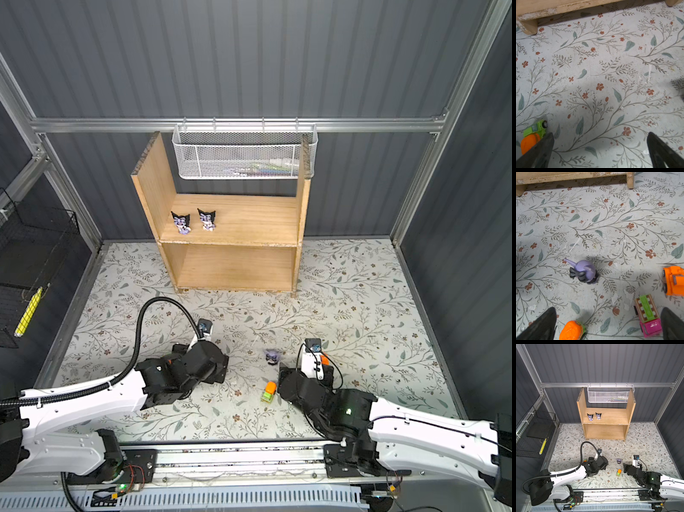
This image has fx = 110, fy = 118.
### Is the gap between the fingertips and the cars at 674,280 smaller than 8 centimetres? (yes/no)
no

